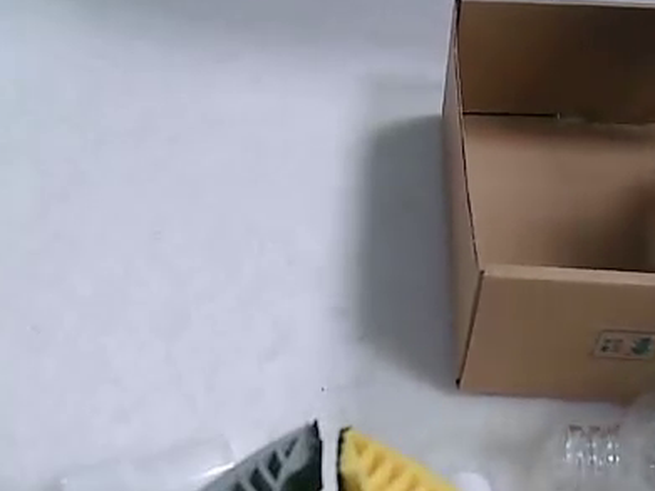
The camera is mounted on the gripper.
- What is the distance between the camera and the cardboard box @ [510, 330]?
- ~25.5 cm
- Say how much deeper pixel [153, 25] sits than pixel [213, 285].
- ~12.0 cm
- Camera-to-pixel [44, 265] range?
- ~33.5 cm
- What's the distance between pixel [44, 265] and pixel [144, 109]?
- ~10.7 cm
